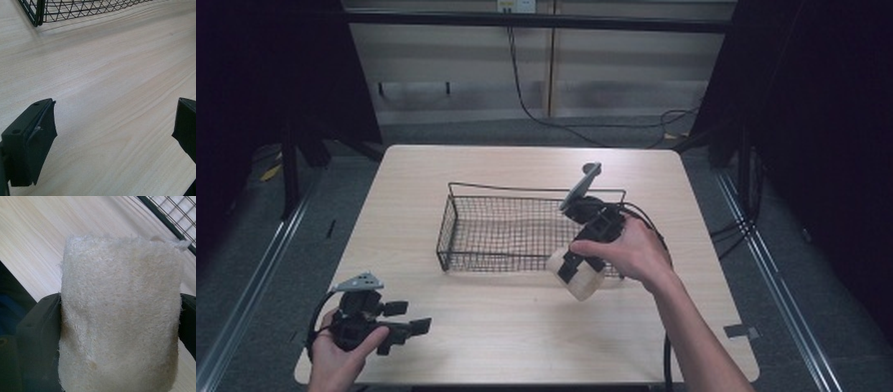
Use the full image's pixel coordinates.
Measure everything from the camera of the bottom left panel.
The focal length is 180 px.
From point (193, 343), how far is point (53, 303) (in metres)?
0.069

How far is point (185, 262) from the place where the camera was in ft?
0.634

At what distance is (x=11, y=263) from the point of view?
28.4 centimetres

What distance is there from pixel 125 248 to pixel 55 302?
43 millimetres

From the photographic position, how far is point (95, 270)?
0.248ft

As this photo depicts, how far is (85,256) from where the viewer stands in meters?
0.077

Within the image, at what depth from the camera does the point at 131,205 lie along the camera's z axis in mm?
203

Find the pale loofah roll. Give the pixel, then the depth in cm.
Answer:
(119, 314), 7.7 cm

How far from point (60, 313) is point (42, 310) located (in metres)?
0.014

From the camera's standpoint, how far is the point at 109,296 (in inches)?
3.00

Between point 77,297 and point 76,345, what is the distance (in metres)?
0.023

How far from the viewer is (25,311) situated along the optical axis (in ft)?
1.184

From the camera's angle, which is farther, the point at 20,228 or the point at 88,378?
the point at 20,228

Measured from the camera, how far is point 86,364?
0.271 ft

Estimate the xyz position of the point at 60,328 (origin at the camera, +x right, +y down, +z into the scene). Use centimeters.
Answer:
(-1.9, 1.8, 9.2)

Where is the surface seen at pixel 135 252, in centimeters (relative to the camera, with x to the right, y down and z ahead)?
(1.5, -1.7, 7.2)
